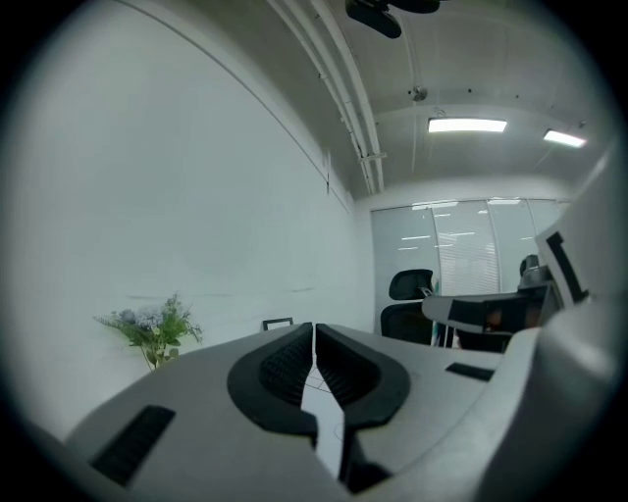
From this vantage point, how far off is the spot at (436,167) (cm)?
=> 216.9 cm
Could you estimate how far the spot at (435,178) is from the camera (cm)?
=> 216.9 cm
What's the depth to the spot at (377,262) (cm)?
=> 248.6 cm
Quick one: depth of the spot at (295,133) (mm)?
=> 1049 mm
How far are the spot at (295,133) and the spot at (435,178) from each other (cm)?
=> 271.1 cm
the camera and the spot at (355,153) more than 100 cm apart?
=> yes
